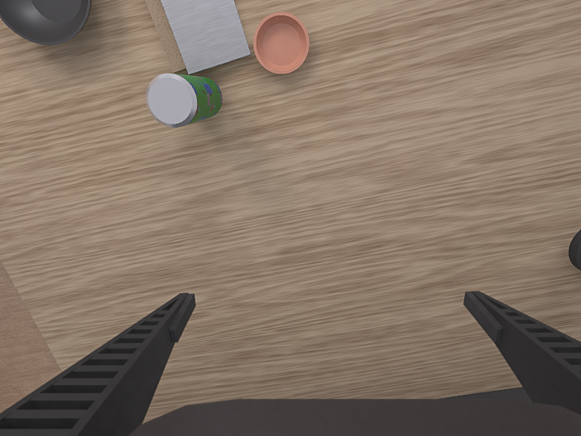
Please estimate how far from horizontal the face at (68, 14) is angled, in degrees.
0 degrees
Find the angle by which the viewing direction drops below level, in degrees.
70 degrees
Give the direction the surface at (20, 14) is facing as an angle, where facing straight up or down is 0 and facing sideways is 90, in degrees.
49 degrees
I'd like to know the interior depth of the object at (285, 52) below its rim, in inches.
0.5 in
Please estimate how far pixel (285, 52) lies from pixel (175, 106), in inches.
7.1 in
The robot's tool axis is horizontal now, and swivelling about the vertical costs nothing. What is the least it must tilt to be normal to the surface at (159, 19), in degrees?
90 degrees
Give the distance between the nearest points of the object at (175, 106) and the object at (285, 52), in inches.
2.5 in
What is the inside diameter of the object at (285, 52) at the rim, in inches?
2.5 in
